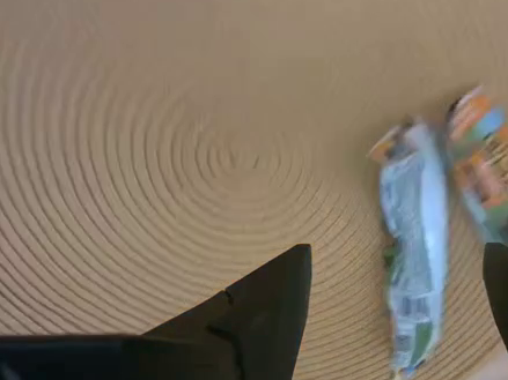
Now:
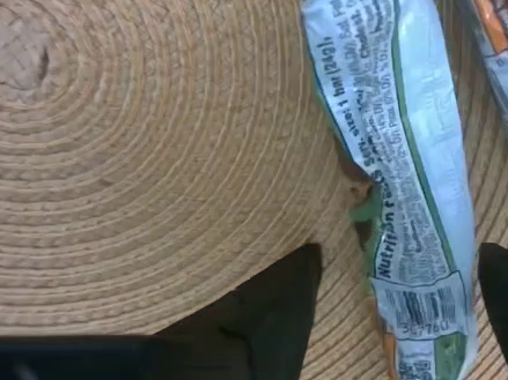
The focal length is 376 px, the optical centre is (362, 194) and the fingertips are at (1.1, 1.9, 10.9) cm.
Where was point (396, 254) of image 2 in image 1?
[403, 276]
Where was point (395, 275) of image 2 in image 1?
[400, 286]
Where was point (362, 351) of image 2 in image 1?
[373, 328]
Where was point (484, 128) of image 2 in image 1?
[460, 223]
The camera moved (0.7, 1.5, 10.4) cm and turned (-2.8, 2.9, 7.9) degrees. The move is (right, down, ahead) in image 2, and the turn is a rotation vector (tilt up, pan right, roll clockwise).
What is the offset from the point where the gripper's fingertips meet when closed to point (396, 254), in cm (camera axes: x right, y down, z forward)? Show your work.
In image 1: (403, 276)
Lens distortion: small
Without the rotation = (403, 276) rotated by (2.8, -2.9, -7.9) degrees = (393, 252)
Disparity in x = 393 - 396 = -3 px, too small to triangulate
Estimated depth ≈ 8.8 cm
Right of the camera = (x - centre x) × depth / focal length = (396 - 362) × 8.8 / 376 = 0.8 cm
Down from the camera = (y - centre y) × depth / focal length = (254 - 194) × 8.8 / 376 = 1.4 cm
From the fingertips = (right, down, depth) - fingertips = (0.8, 1.4, 8.8) - (1.1, 1.9, 10.9) = (-0.3, -0.5, -2.1) cm
Is that point where the fingertips would close? maybe
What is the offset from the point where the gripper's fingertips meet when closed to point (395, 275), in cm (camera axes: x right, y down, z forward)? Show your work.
In image 1: (400, 286)
Lens distortion: small, but there's too little parallax to triangulate reliably
Estimated depth ≈ 8.9 cm
Right of the camera = (x - centre x) × depth / focal length = (395 - 362) × 8.9 / 376 = 0.8 cm
Down from the camera = (y - centre y) × depth / focal length = (275 - 194) × 8.9 / 376 = 1.9 cm
From the fingertips = (right, down, depth) - fingertips = (0.8, 1.9, 8.9) - (1.1, 1.9, 10.9) = (-0.3, 0.0, -2.0) cm
Is that point where the fingertips would close? yes
